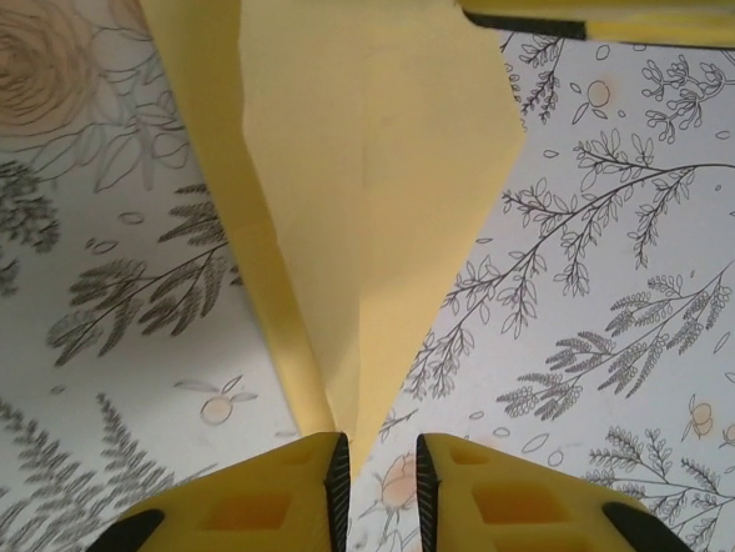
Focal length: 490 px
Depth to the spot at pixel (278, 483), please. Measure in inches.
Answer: Estimated at 2.8in.
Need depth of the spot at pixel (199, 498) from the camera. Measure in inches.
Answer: Approximately 2.7in.
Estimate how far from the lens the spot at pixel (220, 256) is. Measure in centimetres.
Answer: About 13.6cm from the camera.
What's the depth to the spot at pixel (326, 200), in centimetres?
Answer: 14.3cm.
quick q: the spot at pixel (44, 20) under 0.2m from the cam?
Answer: Yes.
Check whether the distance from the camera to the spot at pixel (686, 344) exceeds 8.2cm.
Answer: Yes.
